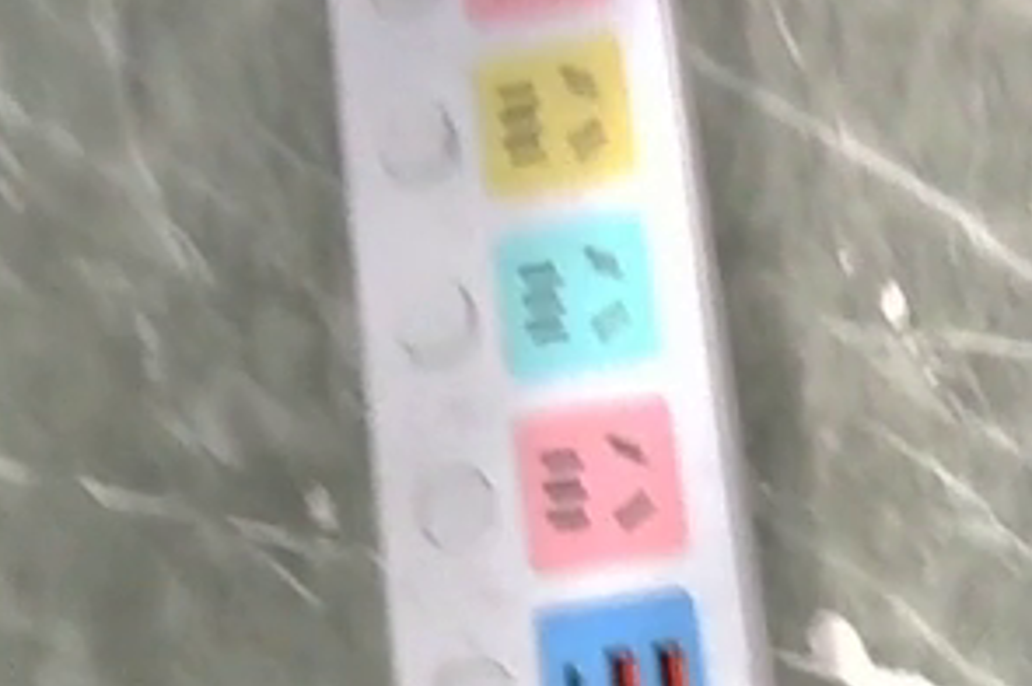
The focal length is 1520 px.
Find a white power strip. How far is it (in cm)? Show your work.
Location: (575, 638)
Edge pixels: (361, 312), (713, 278)
Apparent size = √((713 - 361)² + (312 - 278)²) = 354 px
Physical size ≈ 7.8 cm
Depth = focal length · physical size / apparent size = 1520 · 7.8 / 354 = 33.5 cm
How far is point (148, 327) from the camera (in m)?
0.376
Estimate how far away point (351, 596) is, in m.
0.357
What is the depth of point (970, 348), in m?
0.343
